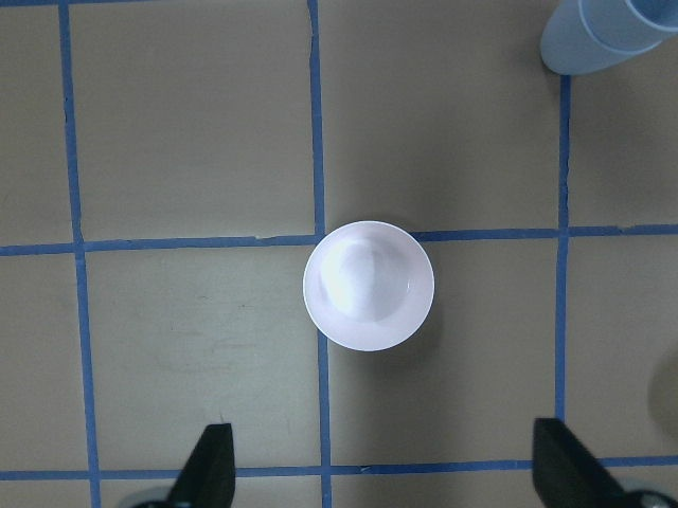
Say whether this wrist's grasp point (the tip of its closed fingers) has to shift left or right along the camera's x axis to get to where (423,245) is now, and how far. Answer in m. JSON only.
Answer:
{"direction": "right", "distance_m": 0.067}

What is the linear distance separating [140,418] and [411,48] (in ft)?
1.50

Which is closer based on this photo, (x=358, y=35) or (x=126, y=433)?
(x=358, y=35)

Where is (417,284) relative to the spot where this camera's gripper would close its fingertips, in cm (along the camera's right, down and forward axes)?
(5.9, -2.9, 30.9)

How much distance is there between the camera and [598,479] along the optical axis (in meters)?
0.11

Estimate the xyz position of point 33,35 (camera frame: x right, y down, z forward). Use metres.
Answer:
(-0.300, -0.211, 0.471)

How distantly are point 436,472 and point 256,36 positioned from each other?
1.546 feet

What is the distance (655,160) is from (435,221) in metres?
0.22

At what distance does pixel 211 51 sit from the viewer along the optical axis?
18.56 inches

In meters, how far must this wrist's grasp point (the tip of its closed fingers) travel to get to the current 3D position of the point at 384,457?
0.38

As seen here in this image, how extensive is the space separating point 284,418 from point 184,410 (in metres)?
0.10

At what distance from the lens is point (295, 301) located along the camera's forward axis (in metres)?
0.49

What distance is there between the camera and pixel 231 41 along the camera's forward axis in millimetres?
470

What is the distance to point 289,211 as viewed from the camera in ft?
1.59

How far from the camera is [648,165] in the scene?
18.78 inches

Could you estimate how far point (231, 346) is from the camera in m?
0.50

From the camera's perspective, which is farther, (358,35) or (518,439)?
(518,439)

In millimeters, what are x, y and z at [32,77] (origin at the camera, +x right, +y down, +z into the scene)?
(-303, -171, 475)

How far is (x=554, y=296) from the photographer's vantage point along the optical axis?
489 millimetres

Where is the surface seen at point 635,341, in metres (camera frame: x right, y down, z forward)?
(0.293, 0.089, 0.492)

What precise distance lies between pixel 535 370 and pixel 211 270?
0.34m

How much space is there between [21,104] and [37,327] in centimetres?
22.2

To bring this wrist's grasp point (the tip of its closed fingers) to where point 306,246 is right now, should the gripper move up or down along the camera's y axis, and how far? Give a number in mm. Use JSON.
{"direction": "up", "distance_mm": 65}

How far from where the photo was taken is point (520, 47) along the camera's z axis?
18.46 inches
